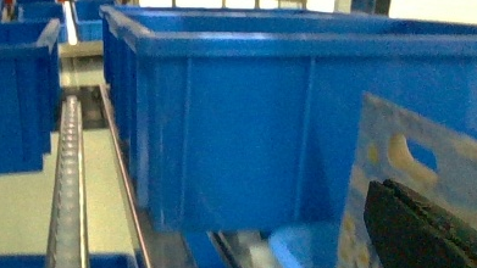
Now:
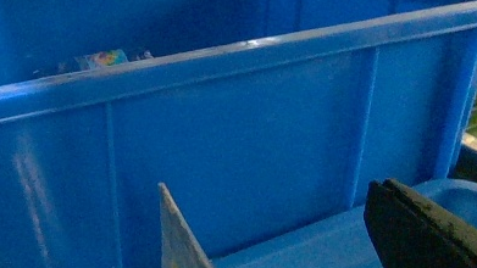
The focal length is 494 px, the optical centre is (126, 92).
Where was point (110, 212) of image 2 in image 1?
[298, 149]
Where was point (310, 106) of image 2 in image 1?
[464, 98]
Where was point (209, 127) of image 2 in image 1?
[382, 95]
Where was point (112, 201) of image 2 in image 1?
[302, 139]
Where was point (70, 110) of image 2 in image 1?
[287, 57]
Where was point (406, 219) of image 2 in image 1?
on the gripper
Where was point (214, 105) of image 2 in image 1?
[388, 78]
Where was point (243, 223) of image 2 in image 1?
hidden
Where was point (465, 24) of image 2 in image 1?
out of view
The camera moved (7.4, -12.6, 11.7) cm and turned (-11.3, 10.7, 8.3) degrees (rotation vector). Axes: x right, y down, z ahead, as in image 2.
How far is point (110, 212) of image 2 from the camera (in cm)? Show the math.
In image 1: (298, 149)
Lens distortion: small
Corrected for the turn = (298, 149) rotated by (11.3, -10.7, -8.3) degrees = (199, 33)
Shift in y = 33 - 212 = -179 px
Pixels from centre = 33 - 92 = -59 px
Depth = (focal length * move down - pixels from centre * move ahead) / shift = (494 * (-12.6) - (-59) * 11.7) / (-179) = (-6224.4 - (-690.3)) / (-179) = -5534.1 / (-179) = 30.9 cm
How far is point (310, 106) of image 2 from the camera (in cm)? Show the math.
In image 1: (464, 98)
Lens distortion: small
Corrected for the turn = (464, 98) rotated by (11.3, -10.7, -8.3) degrees = (340, -35)
Shift in y = -35 - 106 = -141 px
Pixels from centre = -35 - 92 = -127 px
Depth = (focal length * move down - pixels from centre * move ahead) / shift = (494 * (-12.6) - (-127) * 11.7) / (-141) = (-6224.4 - (-1485.9)) / (-141) = -4738.5 / (-141) = 33.6 cm
